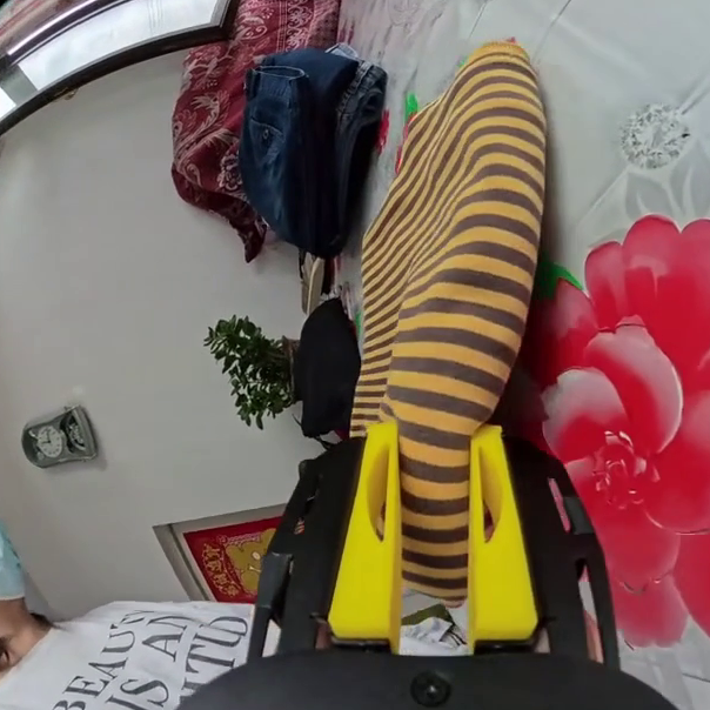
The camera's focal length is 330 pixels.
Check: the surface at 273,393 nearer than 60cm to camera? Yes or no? No.
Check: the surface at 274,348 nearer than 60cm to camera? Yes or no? No.
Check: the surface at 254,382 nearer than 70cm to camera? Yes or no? No.
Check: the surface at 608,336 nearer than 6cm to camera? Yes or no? No.
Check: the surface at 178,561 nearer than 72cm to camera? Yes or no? No.
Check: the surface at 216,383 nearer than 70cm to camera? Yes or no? No.
